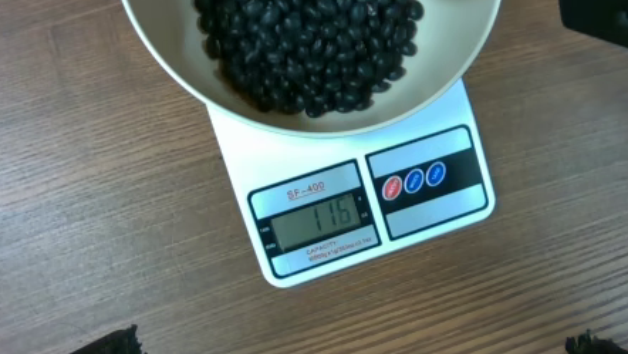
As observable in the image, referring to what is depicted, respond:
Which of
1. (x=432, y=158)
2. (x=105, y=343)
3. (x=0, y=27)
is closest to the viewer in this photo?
(x=105, y=343)

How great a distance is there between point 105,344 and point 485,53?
0.947 ft

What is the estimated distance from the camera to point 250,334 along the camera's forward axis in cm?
29.4

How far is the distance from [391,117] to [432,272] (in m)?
0.134

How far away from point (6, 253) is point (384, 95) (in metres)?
0.242

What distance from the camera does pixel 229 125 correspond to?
0.277 m

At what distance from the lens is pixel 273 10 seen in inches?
9.59

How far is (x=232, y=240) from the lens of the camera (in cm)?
29.6

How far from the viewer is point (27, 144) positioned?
297mm

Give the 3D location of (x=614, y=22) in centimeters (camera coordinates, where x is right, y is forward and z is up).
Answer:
(8.7, 12.5, 4.5)

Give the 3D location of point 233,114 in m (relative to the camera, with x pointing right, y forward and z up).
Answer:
(-0.032, 0.196, 0.026)

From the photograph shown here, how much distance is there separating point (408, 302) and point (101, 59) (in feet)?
0.804

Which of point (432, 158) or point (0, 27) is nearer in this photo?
point (432, 158)

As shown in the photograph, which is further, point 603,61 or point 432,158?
point 603,61

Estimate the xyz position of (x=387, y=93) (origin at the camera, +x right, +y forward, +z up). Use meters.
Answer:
(0.041, 0.254, 0.046)

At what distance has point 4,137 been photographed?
297 millimetres

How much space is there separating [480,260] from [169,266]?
20.0 centimetres

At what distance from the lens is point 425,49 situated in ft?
0.827

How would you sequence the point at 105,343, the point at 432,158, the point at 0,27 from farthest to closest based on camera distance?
the point at 0,27, the point at 432,158, the point at 105,343

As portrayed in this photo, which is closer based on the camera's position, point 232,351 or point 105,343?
point 105,343

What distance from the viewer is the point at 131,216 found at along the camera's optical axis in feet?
0.971

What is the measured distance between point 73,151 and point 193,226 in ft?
0.278

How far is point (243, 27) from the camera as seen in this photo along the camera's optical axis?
0.248 meters
